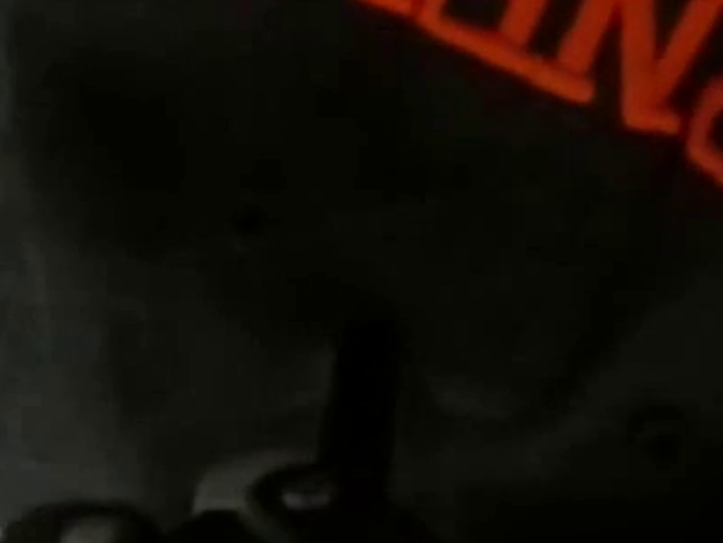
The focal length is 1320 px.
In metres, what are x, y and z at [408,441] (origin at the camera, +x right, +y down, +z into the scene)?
(0.006, 0.020, 0.153)

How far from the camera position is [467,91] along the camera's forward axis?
0.144m

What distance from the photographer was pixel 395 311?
151 mm

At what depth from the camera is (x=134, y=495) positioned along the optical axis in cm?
16.4

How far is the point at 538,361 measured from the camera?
148 millimetres

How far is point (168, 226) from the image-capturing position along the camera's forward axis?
15.4 centimetres

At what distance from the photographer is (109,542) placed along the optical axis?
113 mm

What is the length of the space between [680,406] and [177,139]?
0.212 ft

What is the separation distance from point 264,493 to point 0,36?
0.067m

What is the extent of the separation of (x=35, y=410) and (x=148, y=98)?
1.66 inches

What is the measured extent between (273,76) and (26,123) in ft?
0.097

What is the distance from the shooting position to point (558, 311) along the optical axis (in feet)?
0.481

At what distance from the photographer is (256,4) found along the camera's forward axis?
147 millimetres

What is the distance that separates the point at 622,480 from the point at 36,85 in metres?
0.081

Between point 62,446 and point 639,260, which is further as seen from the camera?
point 62,446

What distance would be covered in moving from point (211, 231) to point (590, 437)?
0.049 m

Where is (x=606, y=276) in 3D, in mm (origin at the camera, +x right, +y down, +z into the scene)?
(27, 1, 145)

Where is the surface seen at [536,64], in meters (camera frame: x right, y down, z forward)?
(0.019, -0.022, 0.141)

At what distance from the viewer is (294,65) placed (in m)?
0.148
